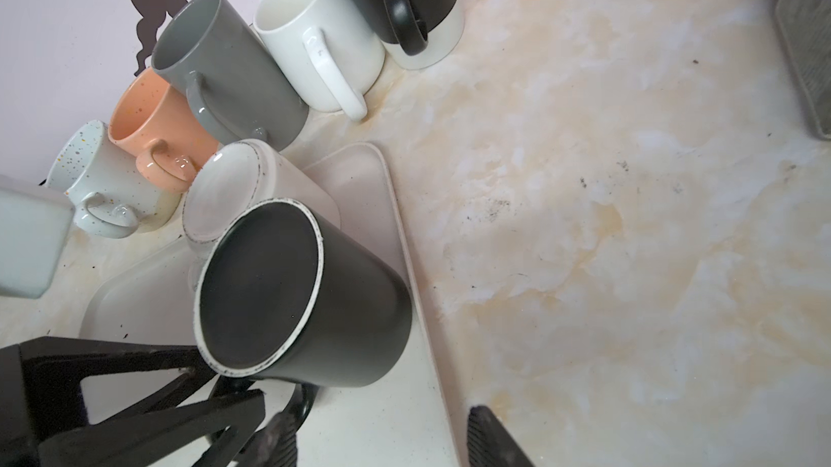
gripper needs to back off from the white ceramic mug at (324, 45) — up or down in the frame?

Down

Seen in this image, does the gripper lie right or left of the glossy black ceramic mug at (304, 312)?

Right

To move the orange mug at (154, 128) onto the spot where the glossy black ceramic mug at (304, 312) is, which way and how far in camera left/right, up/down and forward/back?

Right by 16.6 cm, down by 11.6 cm, back by 16.0 cm

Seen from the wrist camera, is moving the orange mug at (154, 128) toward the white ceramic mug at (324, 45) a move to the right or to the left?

Right

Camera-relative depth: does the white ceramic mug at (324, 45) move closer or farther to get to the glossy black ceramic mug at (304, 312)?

Closer

